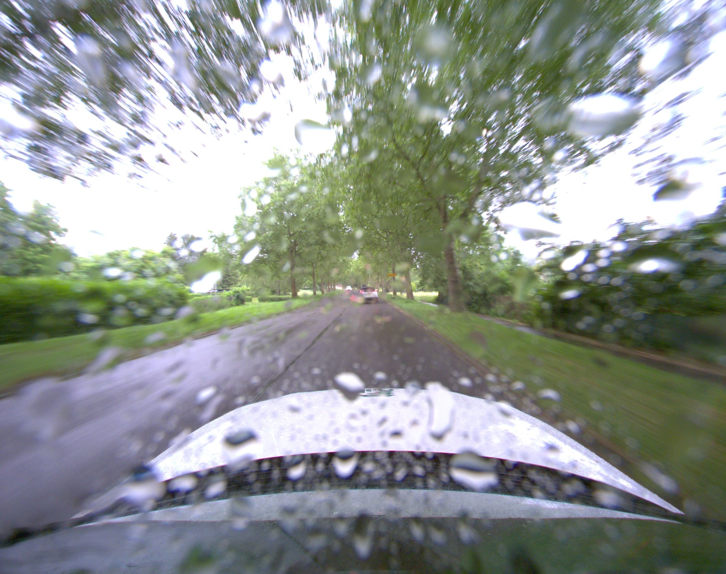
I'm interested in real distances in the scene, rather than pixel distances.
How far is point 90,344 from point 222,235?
26.0m

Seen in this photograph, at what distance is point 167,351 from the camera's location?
6.80m

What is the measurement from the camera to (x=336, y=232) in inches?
1316

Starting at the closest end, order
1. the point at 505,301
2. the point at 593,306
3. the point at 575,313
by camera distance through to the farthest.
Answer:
1. the point at 593,306
2. the point at 575,313
3. the point at 505,301

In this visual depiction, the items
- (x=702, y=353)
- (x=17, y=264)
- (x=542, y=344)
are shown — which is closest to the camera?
(x=542, y=344)

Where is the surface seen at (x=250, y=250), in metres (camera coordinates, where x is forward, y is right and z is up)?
(25.84, -11.20, 3.25)

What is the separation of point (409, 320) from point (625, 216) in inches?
430

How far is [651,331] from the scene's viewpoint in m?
10.4

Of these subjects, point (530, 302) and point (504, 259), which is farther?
point (504, 259)

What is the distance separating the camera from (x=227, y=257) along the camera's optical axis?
30032 mm

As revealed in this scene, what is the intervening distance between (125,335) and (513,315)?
71.4ft

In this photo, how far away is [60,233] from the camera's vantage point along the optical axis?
36.0m

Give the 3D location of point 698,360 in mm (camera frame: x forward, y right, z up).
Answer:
(8380, 10185, -2286)

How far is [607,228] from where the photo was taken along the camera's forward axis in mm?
11322

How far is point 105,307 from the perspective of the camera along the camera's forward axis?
13.9 meters

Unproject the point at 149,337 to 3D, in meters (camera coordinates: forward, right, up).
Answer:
(7.72, -6.22, -1.46)

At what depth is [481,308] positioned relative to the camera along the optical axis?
2431 centimetres

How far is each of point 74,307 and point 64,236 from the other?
39.1 m

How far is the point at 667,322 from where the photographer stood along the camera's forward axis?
987 cm

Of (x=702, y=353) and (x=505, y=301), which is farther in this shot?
(x=505, y=301)

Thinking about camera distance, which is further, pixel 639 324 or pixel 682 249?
pixel 639 324

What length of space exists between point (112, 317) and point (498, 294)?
1021 inches

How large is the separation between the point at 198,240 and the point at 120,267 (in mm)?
60367
